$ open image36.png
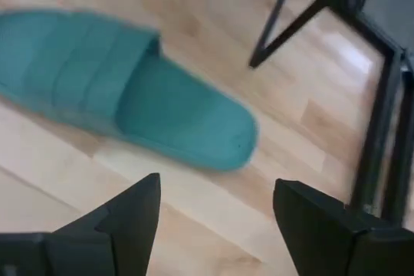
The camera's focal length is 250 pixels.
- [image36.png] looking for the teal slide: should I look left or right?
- left
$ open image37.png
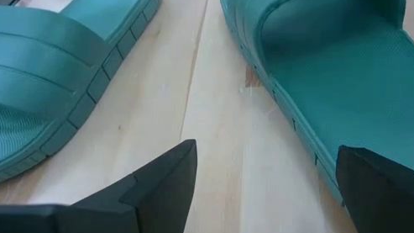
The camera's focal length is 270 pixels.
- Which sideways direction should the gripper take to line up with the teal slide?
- left
